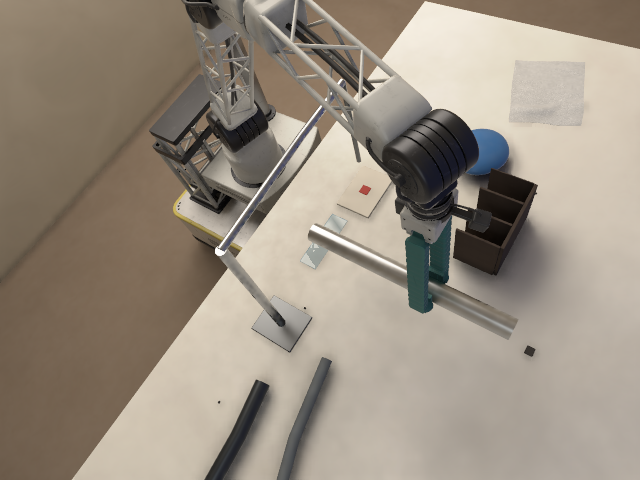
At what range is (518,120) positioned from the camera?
4.338 feet

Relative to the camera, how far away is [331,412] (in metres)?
1.06

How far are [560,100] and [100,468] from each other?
149.1 centimetres

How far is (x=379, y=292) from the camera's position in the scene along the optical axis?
1.17 metres

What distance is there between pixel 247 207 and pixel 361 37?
2115 mm

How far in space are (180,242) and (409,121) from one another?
5.990ft

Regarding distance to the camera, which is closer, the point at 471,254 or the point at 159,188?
the point at 471,254

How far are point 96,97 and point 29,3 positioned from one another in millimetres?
496

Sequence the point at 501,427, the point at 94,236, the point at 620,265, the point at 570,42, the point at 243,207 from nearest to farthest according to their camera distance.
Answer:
the point at 501,427
the point at 620,265
the point at 570,42
the point at 243,207
the point at 94,236

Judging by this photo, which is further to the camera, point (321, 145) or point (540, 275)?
point (321, 145)

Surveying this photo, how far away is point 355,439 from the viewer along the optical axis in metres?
1.02

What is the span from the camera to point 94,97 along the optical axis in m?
2.36

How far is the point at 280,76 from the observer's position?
2.64 meters

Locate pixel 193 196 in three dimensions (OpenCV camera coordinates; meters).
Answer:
(-0.516, -0.177, 1.966)

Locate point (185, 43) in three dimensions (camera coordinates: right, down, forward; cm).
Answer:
(-74.9, -109.4, 268.5)

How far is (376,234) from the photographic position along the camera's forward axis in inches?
49.01

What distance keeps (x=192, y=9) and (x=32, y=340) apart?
1.89 meters

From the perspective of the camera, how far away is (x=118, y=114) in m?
2.51

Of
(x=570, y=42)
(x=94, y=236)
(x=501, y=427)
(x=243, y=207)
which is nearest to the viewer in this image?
(x=501, y=427)

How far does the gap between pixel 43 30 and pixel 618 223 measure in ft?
7.36

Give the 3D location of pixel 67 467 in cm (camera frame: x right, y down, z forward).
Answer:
(-97.0, 87.4, 185.3)

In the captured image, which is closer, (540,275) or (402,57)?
(540,275)

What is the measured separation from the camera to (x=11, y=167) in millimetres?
2163
